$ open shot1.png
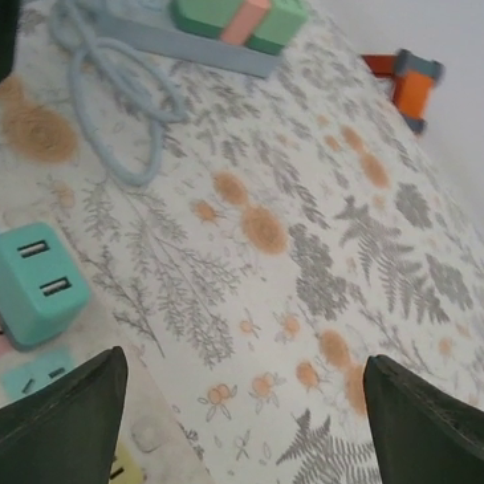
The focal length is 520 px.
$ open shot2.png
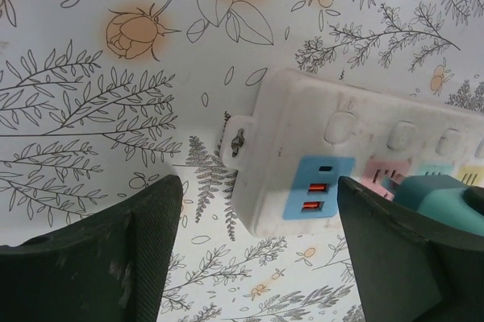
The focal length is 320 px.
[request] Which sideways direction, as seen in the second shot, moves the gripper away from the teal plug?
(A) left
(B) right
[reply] A
